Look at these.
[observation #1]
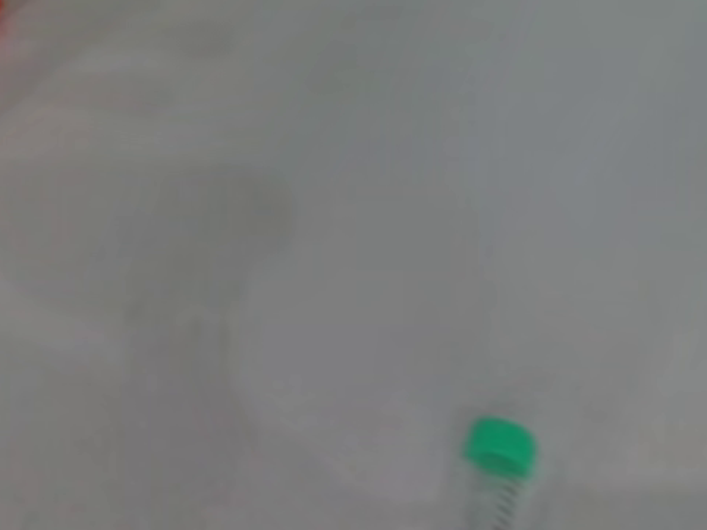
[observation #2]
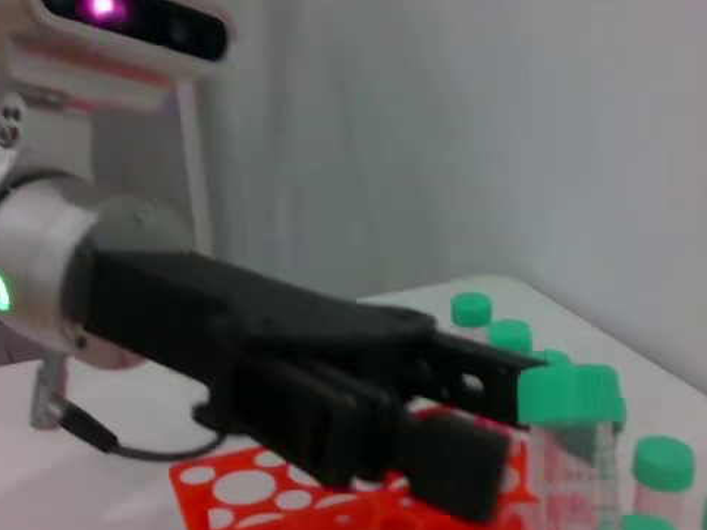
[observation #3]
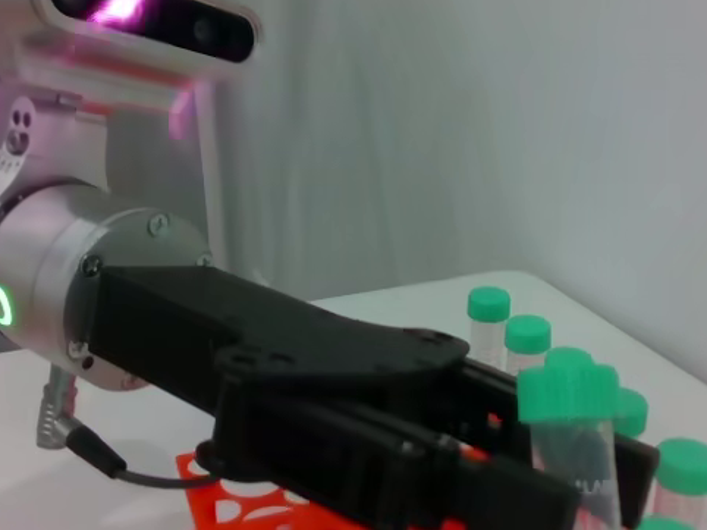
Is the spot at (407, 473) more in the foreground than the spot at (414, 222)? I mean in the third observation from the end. Yes.
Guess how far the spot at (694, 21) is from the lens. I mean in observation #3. About 0.569 meters.
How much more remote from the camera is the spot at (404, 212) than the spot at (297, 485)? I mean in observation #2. About 0.487 meters.
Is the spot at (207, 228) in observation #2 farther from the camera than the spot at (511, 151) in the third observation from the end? Yes.
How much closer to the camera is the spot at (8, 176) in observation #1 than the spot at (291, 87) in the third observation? 0.909 meters.
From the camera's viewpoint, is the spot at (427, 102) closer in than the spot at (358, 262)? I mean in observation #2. Yes.
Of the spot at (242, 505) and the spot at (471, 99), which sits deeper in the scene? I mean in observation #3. The spot at (471, 99).
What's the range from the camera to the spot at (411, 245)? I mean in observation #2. About 0.970 meters.
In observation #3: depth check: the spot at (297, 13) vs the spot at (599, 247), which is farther The spot at (297, 13).
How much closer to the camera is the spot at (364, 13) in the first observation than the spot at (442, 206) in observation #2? 0.487 meters.
